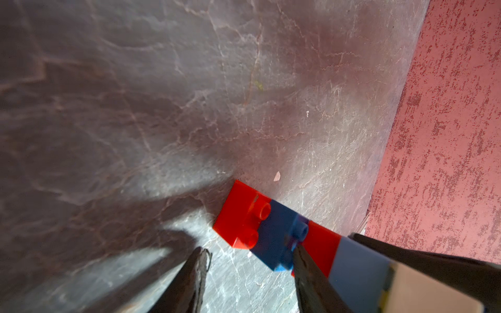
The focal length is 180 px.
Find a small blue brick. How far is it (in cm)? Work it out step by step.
Pixel: (282, 230)
Edge pixels: (267, 265), (291, 210)
Apparent size = sqrt((291 - 267)^2 + (265 - 210)^2) = 60 px
Physical size ≈ 3.1 cm
Depth = focal length * physical size / apparent size = 180 * 3.1 / 60 = 9.3 cm
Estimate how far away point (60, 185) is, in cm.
5.5
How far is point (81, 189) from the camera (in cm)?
5.9
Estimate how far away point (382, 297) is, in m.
0.071
